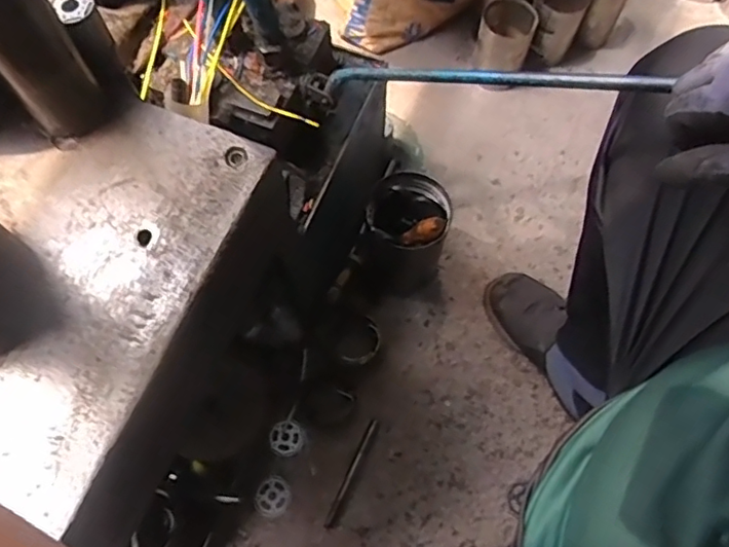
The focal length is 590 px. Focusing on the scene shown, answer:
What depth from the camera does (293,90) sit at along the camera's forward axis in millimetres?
656

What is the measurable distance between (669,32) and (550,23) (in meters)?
0.295

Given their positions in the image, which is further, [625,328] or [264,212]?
[264,212]

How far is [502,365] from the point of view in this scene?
2.901 ft

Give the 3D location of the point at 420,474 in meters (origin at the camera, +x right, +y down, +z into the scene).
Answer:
(0.079, 0.283, 0.827)

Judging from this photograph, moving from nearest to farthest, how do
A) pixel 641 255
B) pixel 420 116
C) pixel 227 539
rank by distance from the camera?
1. pixel 641 255
2. pixel 227 539
3. pixel 420 116

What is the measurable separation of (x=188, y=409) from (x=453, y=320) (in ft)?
1.345

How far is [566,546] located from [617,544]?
4.5 centimetres

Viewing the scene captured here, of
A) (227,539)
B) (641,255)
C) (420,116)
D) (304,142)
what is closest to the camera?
(641,255)

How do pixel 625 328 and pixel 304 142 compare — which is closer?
pixel 625 328

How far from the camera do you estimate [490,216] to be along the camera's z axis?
98.1 centimetres

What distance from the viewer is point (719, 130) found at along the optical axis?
36.2 centimetres

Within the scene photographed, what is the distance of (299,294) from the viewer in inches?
32.78

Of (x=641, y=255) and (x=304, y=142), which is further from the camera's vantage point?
(x=304, y=142)

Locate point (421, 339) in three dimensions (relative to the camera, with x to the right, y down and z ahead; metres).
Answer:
(0.087, 0.101, 0.897)

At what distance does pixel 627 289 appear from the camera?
0.539 meters

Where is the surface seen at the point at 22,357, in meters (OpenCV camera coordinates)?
(-0.258, 0.063, 0.443)

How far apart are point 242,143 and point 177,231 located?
0.099 metres

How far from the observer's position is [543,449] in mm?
835

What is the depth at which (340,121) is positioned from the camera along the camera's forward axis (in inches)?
29.44

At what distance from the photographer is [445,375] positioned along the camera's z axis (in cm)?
87.7

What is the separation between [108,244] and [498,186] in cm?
69.6

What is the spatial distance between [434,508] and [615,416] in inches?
17.35
